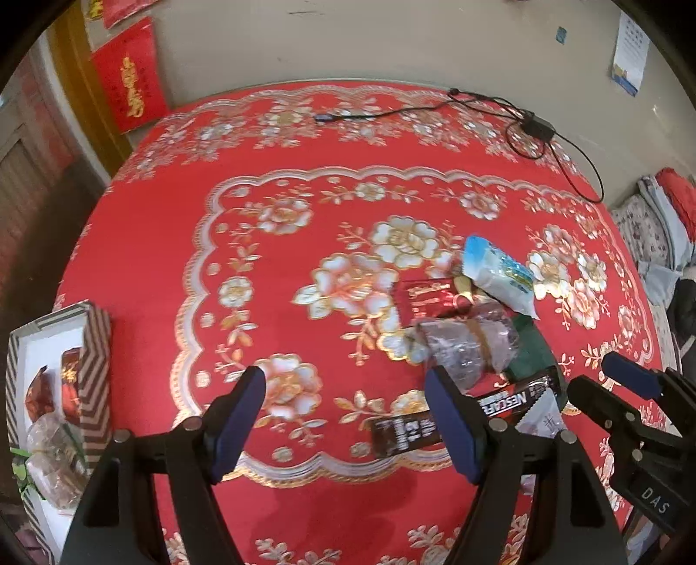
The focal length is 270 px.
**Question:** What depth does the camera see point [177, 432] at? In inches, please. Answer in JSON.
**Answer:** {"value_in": 2.5}

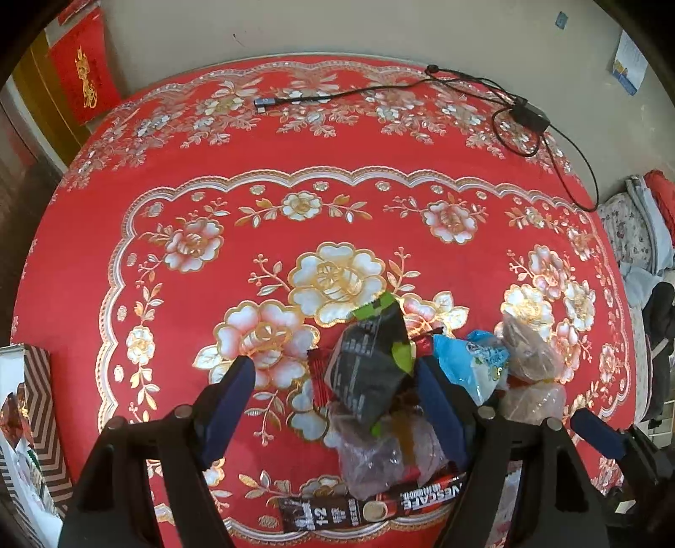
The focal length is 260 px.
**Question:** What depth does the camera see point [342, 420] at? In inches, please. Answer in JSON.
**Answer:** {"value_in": 4.4}

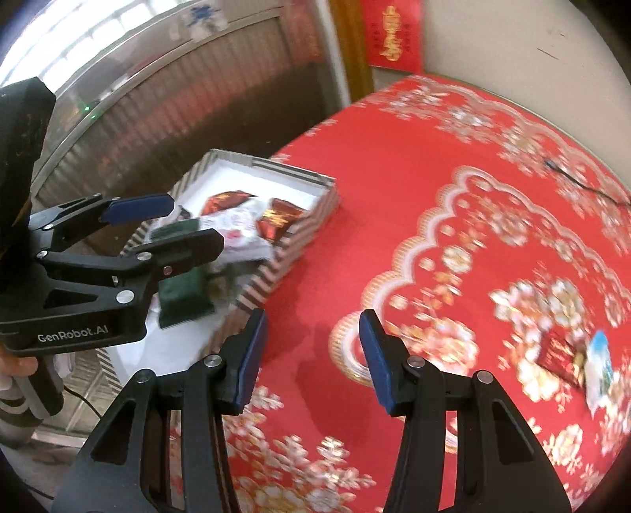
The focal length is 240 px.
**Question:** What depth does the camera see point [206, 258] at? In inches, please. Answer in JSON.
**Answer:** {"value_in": 4.7}

